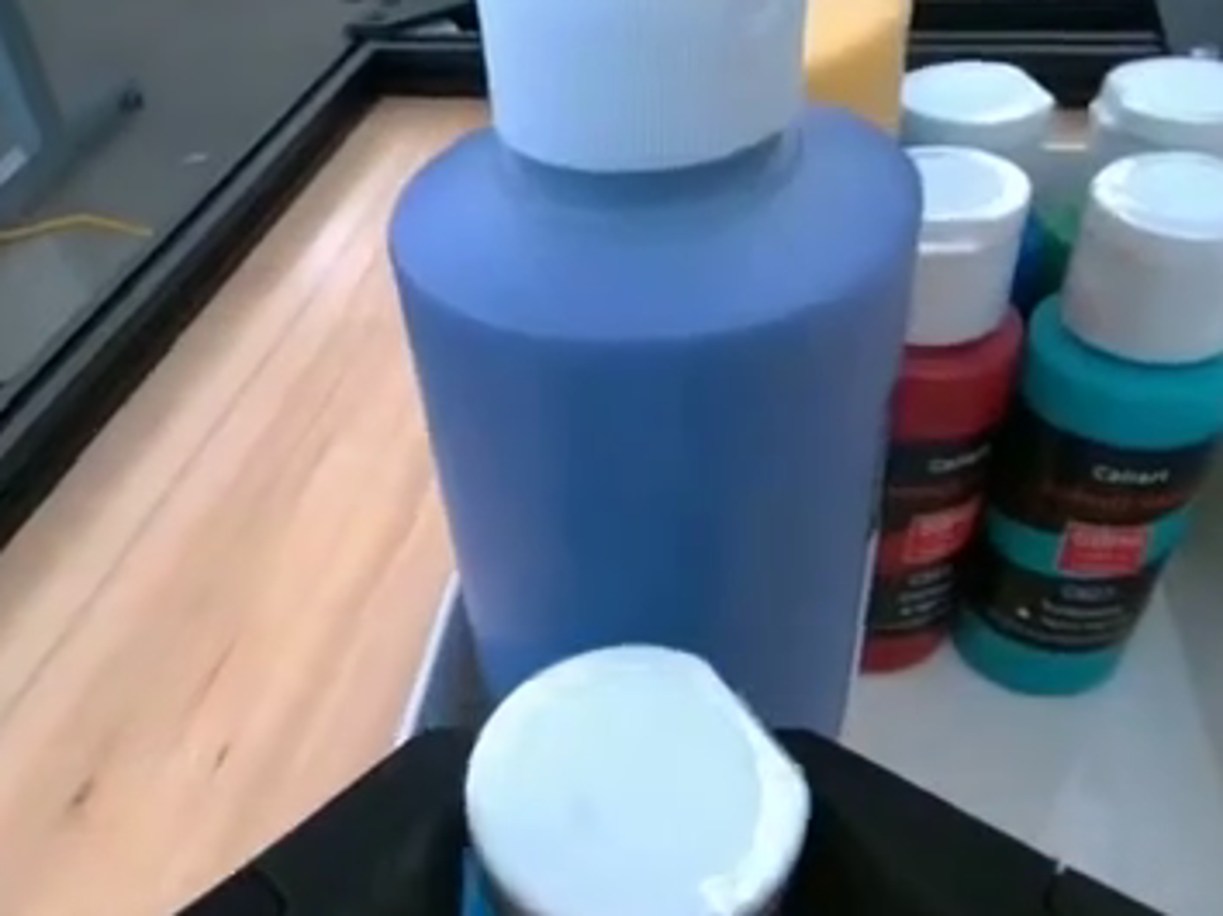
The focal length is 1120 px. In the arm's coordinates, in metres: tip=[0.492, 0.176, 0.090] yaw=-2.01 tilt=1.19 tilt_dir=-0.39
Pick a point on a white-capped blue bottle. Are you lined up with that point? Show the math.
White-capped blue bottle: pixel (654, 240)
Spot straight below the gripper: (624, 789)
Gap right in the picture: about 0.006 m
Gap up in the picture: about 0.020 m
Picture right, in the arm's axes = (cos(yaw), sin(yaw)) = (cos(-2.01), sin(-2.01)) = (-0.425, -0.905)
Picture up, in the arm's axes = (-sin(yaw), cos(yaw)) = (0.905, -0.425)
Move = gap right * picture right + gap up * picture up = 0.006 * (-0.425, -0.905) + 0.020 * (0.905, -0.425) = (0.016, -0.014) m
New position = tip + move = (0.492, 0.176) + (0.016, -0.014) = (0.508, 0.162) m
Distance to move = sqrt(0.016^2 + (-0.014)^2) = 0.021 m
Lined up (within 0.02 m)? 0.021 >= 0.02, so no
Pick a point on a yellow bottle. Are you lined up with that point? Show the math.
Yellow bottle: pixel (868, 70)
Spot straight below the gripper: (624, 789)
Gap right in the picture: about 0.037 m
Gap up in the picture: about 0.074 m
Picture right, in the arm's axes = (cos(yaw), sin(yaw)) = (cos(-2.01), sin(-2.01)) = (-0.425, -0.905)
Picture up, in the arm's axes = (-sin(yaw), cos(yaw)) = (0.905, -0.425)
Move = gap right * picture right + gap up * picture up = 0.037 * (-0.425, -0.905) + 0.074 * (0.905, -0.425) = (0.051, -0.065) m
New position = tip + move = (0.492, 0.176) + (0.051, -0.065) = (0.543, 0.111) m
Distance to move = sqrt(0.051^2 + (-0.065)^2) = 0.083 m
Lined up (within 0.02 m)? 0.083 >= 0.02, so no
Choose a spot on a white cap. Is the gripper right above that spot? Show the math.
White cap: pixel (644, 50)
Spot straight below the gripper: (624, 789)
Gap right in the picture: about 0.006 m
Gap up in the picture: about 0.023 m
Picture right, in the arm's axes = (cos(yaw), sin(yaw)) = (cos(-2.01), sin(-2.01)) = (-0.425, -0.905)
Picture up, in the arm's axes = (-sin(yaw), cos(yaw)) = (0.905, -0.425)
Move = gap right * picture right + gap up * picture up = 0.006 * (-0.425, -0.905) + 0.023 * (0.905, -0.425) = (0.018, -0.015) m
New position = tip + move = (0.492, 0.176) + (0.018, -0.015) = (0.510, 0.161) m
Distance to move = sqrt(0.018^2 + (-0.015)^2) = 0.023 m
Lined up (within 0.02 m)? 0.023 >= 0.02, so no
